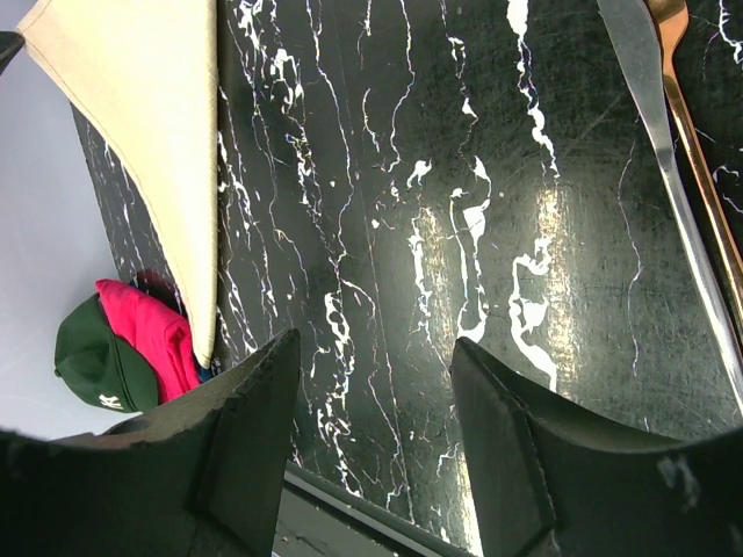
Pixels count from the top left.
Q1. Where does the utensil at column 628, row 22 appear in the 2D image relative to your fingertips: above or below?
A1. Above.

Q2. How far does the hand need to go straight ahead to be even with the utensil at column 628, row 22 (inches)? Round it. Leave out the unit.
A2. 5

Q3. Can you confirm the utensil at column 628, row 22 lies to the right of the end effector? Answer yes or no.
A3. Yes.

